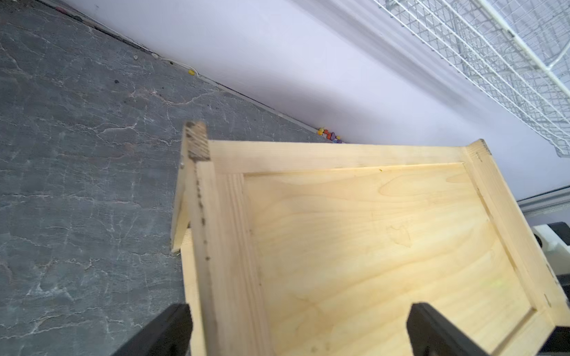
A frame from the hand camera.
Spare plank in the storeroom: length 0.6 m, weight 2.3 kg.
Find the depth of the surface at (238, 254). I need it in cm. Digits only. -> 10.2
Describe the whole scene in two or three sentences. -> A light wooden frame with a flat panel set into it fills much of the view, and two dark gripper fingers reach in from the bottom edge. The floor on the left is dark grey with pale, vein-like lines, and it meets a plain white wall. A white wire rack is visible in the upper right corner.
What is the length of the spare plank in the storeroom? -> 0.6 m
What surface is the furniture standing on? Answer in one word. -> Floor
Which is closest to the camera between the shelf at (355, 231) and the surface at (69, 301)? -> shelf at (355, 231)
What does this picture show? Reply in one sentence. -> A pale wooden piece of furniture with a framed panel stands on a dark grey floor beside a white wall, with dark gripper fingers at the bottom edge.
